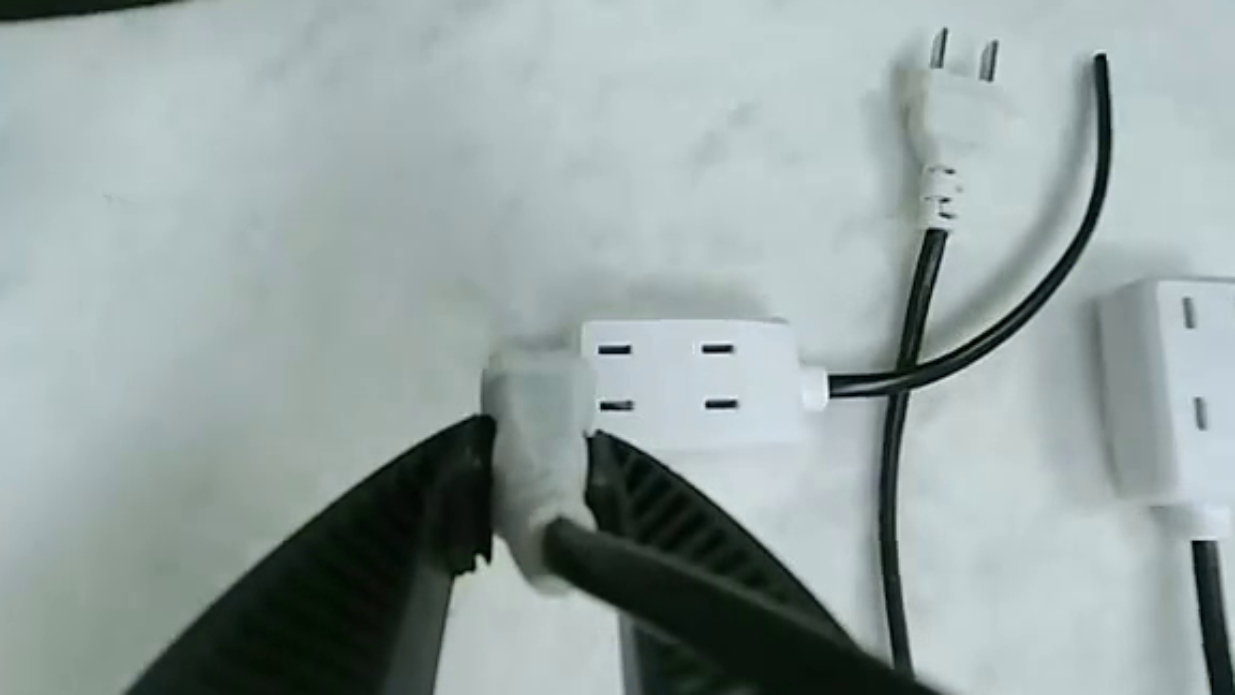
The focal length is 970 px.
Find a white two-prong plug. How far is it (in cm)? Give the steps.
Location: (539, 430)
Opposite edges: (493, 470), (585, 468)
Apparent span = sqrt((585 - 493)^2 + (470 - 468)^2) = 92 px
Real span ≈ 1.2 cm
Distance = focal length * real span / apparent span = 970 * 1.2 / 92 = 12.7 cm
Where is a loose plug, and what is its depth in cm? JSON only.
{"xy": [955, 110], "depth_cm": 24.6}
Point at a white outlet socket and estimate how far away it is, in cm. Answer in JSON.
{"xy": [697, 376], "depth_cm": 20.7}
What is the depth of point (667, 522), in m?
0.113
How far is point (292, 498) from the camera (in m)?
0.216
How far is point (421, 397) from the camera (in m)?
0.224
